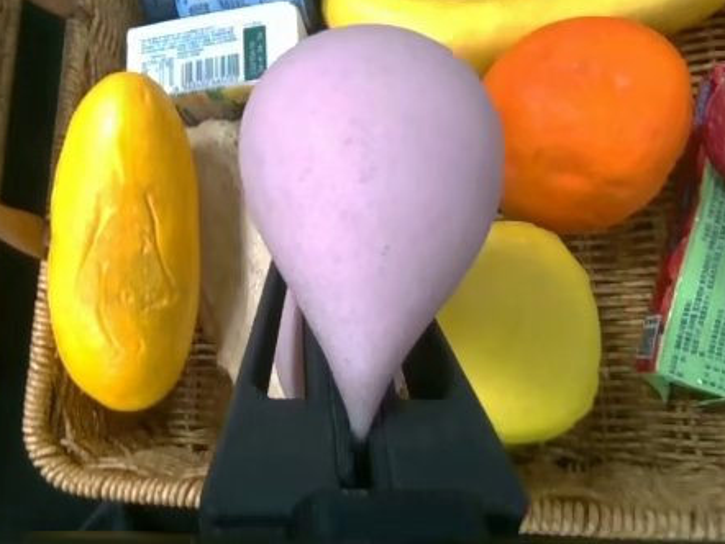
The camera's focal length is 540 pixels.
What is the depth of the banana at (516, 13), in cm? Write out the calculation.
Real size ≈ 15.2 cm
Edge pixels: (325, 13), (711, 13)
Apparent size = 711 − 325 = 386 px
Depth = focal length × real size ÷ apparent size = 540 × 15.2 ÷ 386 = 21.3 cm
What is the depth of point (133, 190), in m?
0.173
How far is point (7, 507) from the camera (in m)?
0.264
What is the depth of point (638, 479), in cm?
18.8
